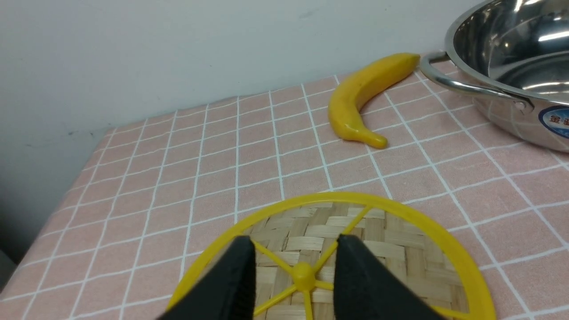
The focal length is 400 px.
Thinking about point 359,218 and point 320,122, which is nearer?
point 359,218

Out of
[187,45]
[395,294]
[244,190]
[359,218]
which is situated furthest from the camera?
[187,45]

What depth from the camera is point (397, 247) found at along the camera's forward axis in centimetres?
27.1

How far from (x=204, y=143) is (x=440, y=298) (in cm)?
31.6

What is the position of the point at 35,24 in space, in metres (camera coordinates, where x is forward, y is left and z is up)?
(0.462, 0.288, 0.161)

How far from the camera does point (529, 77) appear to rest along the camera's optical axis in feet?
1.388

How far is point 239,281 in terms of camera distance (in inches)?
3.49

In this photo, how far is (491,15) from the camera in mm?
427

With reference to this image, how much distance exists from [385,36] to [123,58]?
32.8 centimetres

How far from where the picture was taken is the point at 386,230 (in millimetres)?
286

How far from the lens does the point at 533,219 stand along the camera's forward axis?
0.938 feet

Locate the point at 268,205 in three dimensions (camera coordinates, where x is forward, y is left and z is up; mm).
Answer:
(358, 16, -36)

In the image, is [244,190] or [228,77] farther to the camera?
[228,77]

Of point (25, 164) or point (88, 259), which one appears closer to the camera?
point (88, 259)

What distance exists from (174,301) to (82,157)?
376 millimetres

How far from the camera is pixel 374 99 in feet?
1.523

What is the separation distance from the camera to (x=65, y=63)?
494 millimetres

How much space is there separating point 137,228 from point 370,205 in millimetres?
213

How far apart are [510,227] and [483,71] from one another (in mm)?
207

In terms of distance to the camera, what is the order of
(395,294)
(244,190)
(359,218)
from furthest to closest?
(244,190)
(359,218)
(395,294)

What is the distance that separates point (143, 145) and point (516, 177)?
0.400m

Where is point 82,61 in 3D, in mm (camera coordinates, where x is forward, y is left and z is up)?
(495, 250, 127)

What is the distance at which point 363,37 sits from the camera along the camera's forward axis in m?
0.509
